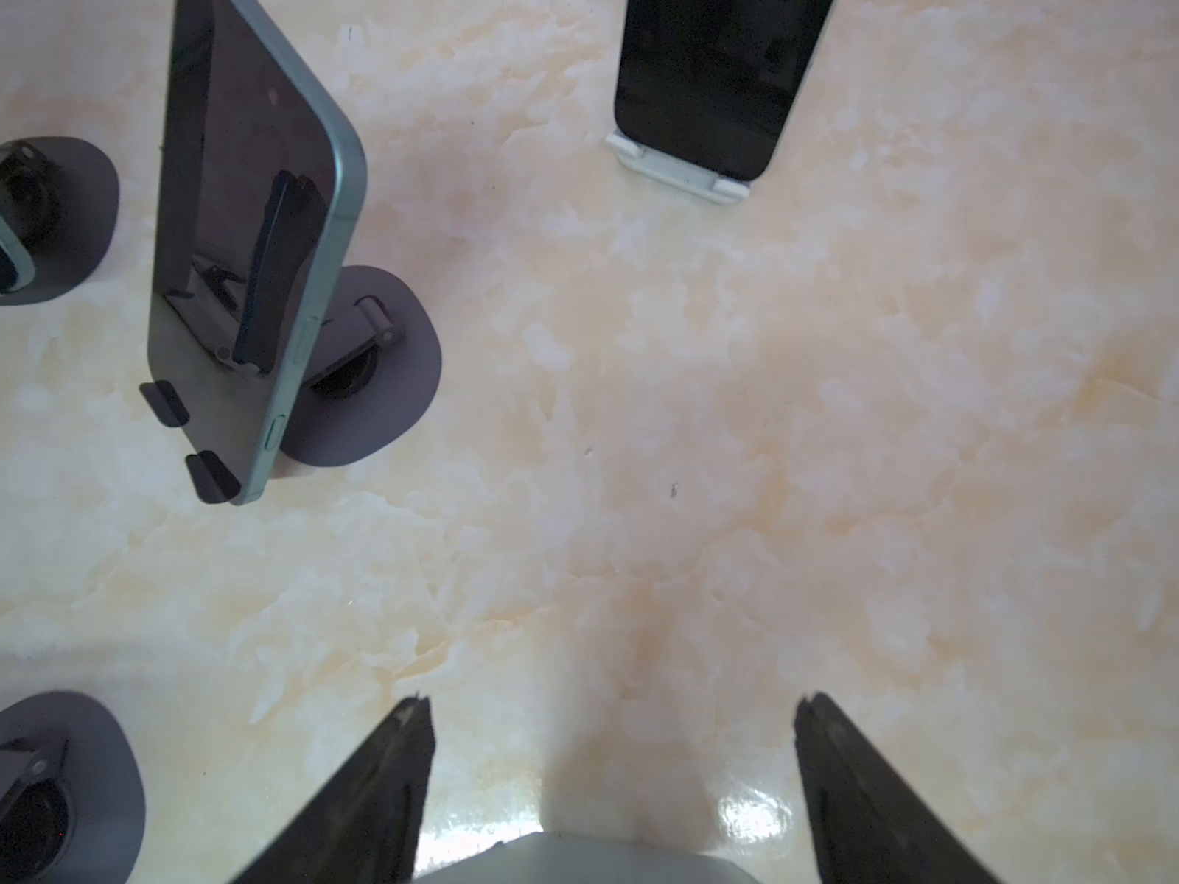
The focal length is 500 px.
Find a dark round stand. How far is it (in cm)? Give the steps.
Location: (70, 253)
Opposite edges: (34, 302), (82, 141)
Size in the image = √((82 − 34)² + (302 − 141)²) = 168 px
Real size ≈ 7.8 cm
Distance = focal length × real size / size in the image = 500 × 7.8 / 168 = 23.2 cm
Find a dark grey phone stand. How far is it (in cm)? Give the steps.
Location: (46, 179)
Opposite edges: (41, 137), (46, 300)
Size in the image = √((46 − 41)² + (300 − 137)²) = 163 px
Real size ≈ 8.0 cm
Distance = focal length × real size / size in the image = 500 × 8.0 / 163 = 24.5 cm
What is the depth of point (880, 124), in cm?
23.8
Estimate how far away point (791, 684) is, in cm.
19.2
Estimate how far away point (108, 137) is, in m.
0.243
